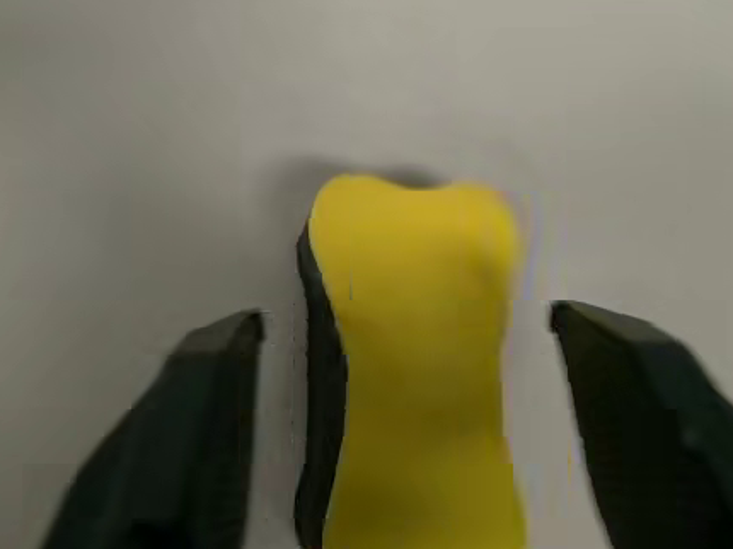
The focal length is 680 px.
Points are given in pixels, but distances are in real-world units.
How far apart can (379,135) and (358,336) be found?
0.053 metres

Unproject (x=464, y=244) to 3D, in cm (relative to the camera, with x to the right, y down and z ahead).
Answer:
(1.7, -0.5, 12.0)

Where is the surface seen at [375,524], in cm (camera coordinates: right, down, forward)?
(0.1, 3.8, 10.3)

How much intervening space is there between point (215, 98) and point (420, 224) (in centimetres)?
5.1

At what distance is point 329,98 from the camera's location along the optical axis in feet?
0.467

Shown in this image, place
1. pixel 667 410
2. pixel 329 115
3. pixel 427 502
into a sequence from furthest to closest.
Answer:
pixel 329 115
pixel 427 502
pixel 667 410

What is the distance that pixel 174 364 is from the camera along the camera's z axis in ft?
0.256

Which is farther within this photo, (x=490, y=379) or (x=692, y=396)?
(x=490, y=379)

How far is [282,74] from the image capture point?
140 mm

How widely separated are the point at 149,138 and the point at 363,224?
48 millimetres

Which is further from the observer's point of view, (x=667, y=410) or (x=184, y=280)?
(x=184, y=280)

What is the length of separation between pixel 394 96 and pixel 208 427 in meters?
0.096

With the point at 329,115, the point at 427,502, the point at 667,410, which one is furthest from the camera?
the point at 329,115

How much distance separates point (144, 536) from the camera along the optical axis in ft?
0.204

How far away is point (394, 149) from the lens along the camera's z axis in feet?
0.473

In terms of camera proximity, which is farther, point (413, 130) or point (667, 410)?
point (413, 130)

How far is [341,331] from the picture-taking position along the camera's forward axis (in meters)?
0.108

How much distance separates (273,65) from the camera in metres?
0.140

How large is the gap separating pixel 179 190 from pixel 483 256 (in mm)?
59

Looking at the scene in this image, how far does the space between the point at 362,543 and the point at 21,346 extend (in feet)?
0.227

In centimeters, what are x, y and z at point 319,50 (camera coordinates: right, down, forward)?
(-1.0, -4.8, 14.3)

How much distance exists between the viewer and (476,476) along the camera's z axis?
10.8 centimetres

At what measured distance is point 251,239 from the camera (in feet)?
0.434
